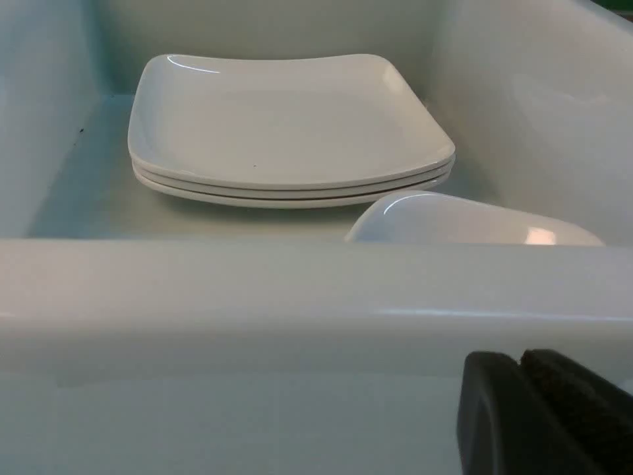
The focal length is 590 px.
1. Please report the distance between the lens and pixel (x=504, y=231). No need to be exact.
Relative to the camera, pixel (x=504, y=231) sits at a depth of 32cm.
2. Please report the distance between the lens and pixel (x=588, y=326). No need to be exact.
Relative to the camera, pixel (x=588, y=326) sits at a depth of 14cm.
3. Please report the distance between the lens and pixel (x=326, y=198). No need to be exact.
Relative to the camera, pixel (x=326, y=198) sits at a depth of 40cm.
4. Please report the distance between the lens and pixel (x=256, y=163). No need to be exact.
Relative to the camera, pixel (x=256, y=163) sits at a depth of 42cm.
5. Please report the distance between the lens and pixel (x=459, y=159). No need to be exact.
Relative to the camera, pixel (x=459, y=159) sits at a depth of 51cm.
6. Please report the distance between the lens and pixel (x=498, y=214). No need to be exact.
Relative to the camera, pixel (x=498, y=214) sits at a depth of 32cm.
